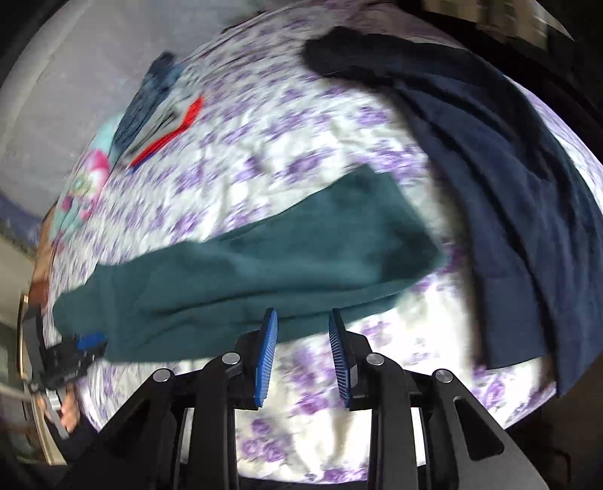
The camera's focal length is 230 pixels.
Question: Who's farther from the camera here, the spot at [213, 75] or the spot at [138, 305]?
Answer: The spot at [213, 75].

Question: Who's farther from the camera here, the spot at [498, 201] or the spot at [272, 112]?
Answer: The spot at [272, 112].

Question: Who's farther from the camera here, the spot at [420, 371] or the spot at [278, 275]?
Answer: The spot at [278, 275].

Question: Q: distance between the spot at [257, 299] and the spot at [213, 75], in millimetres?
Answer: ~635 mm.

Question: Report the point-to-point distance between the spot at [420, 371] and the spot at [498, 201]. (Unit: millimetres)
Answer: ~139 mm.

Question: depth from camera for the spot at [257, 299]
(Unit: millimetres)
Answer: ~169 mm.

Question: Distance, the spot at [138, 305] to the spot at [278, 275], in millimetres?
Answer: ~181 mm.

